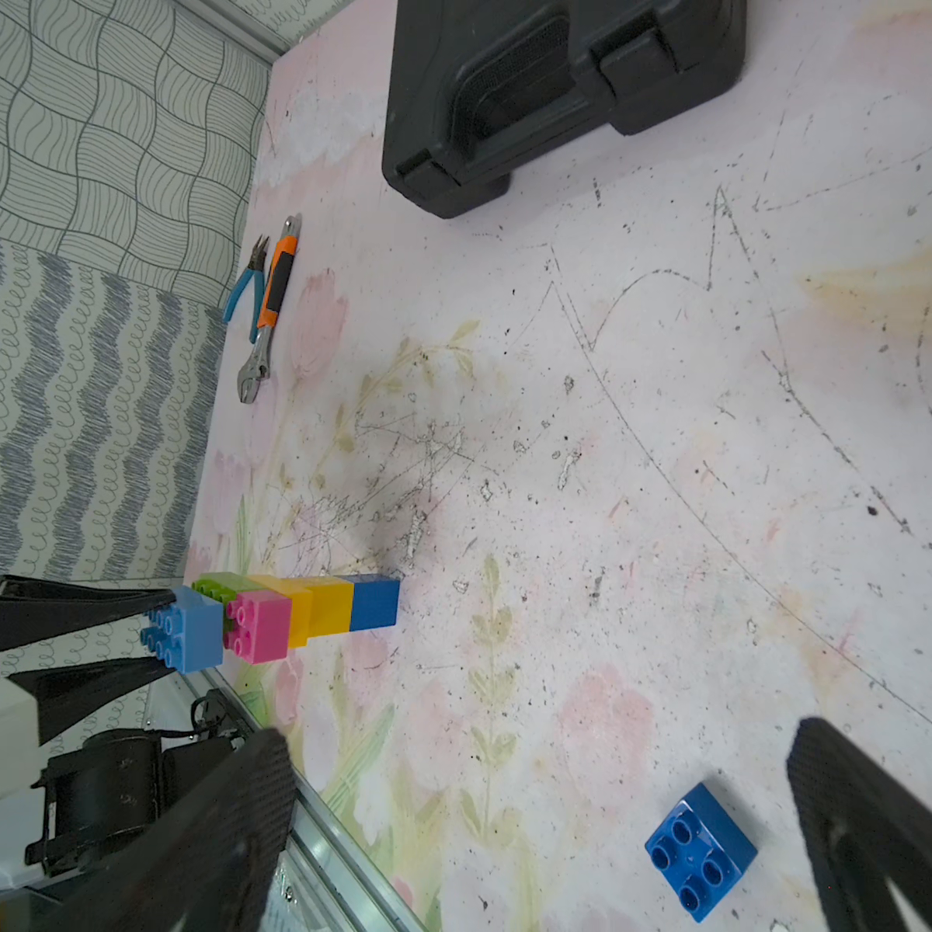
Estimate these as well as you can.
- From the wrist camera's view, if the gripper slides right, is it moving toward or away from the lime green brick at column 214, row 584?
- Away from.
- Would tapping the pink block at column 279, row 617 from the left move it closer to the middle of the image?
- Yes.
